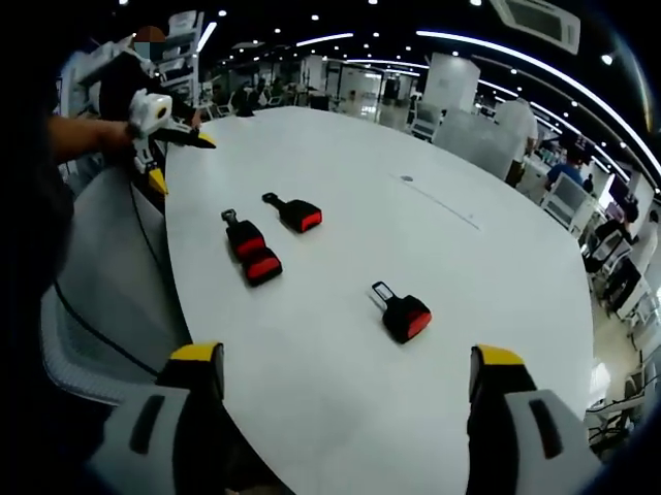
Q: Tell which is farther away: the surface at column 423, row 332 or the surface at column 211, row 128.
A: surface at column 211, row 128
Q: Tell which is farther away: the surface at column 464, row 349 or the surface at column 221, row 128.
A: surface at column 221, row 128
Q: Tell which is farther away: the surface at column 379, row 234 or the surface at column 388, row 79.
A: surface at column 388, row 79
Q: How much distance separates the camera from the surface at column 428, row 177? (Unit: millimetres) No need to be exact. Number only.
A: 611
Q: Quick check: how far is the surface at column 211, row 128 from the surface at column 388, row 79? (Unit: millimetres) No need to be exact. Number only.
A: 4887
